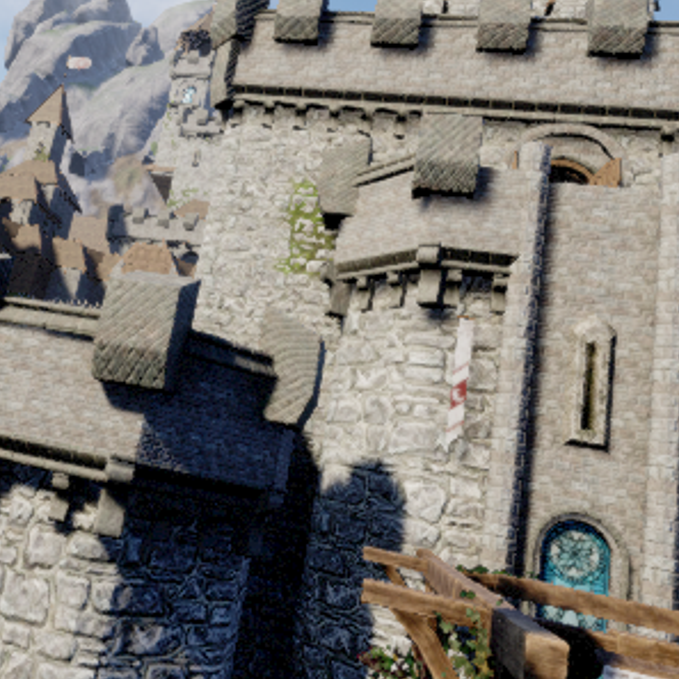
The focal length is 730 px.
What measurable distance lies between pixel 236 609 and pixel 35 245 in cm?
5274

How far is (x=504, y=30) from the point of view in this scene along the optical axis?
21.9m

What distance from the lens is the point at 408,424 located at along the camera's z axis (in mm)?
17173

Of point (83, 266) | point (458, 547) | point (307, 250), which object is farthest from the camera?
point (83, 266)

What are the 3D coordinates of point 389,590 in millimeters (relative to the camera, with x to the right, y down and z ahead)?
(390, 2273, 7055)

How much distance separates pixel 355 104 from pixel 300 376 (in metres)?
11.0

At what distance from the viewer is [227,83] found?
22222 millimetres

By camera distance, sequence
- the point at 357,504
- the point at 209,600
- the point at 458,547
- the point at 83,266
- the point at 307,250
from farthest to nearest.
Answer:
the point at 83,266
the point at 307,250
the point at 357,504
the point at 458,547
the point at 209,600

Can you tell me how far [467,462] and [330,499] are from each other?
3.48 meters

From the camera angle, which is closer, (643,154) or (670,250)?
(670,250)

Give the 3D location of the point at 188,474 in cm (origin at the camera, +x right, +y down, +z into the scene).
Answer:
(-280, 245, 1324)

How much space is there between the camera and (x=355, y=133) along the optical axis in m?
22.3

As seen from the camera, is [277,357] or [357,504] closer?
[277,357]

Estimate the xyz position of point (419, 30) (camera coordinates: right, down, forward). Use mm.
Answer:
(2246, -9214, 22102)

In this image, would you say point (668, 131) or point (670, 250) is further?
point (668, 131)

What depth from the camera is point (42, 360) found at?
1285 cm

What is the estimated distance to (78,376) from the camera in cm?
1281

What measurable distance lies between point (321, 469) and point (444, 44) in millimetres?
13082

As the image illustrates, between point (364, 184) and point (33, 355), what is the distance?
10.1m

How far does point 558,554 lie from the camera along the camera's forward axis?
1658 centimetres

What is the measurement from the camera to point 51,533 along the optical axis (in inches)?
499

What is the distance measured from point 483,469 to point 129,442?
312 inches

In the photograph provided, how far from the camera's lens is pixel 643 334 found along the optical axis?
17.3 m
